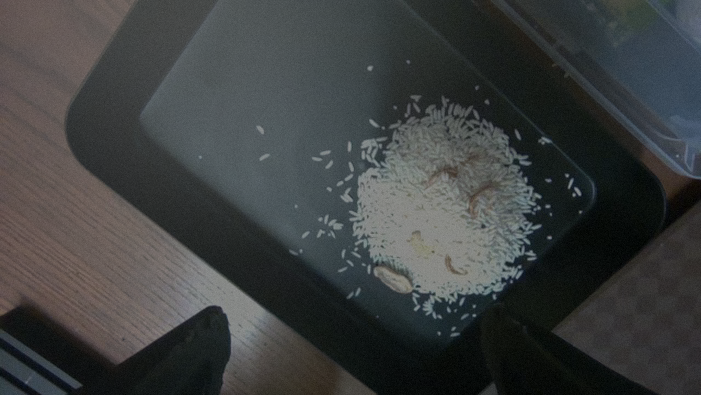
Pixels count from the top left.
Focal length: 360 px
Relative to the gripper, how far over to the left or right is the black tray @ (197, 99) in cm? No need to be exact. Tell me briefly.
Best guess: 9 cm left.
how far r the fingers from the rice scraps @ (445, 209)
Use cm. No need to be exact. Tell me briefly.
About 13 cm straight-line.
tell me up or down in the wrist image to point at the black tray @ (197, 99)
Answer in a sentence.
It's up.
